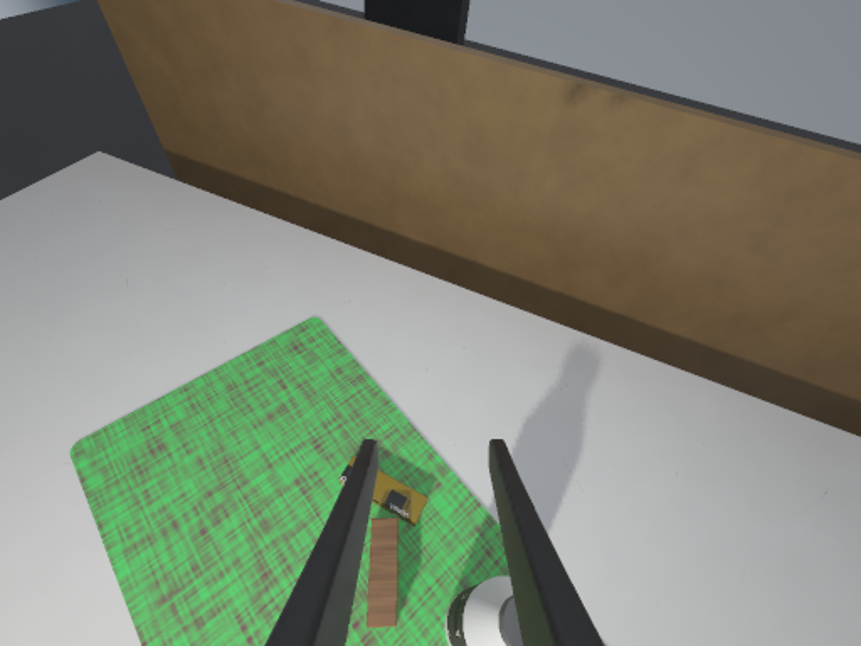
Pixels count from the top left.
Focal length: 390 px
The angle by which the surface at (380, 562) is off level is 0 deg.
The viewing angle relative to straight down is 38 deg.
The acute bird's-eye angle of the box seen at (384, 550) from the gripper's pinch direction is 88 deg.
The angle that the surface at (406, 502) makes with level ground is 0 deg.
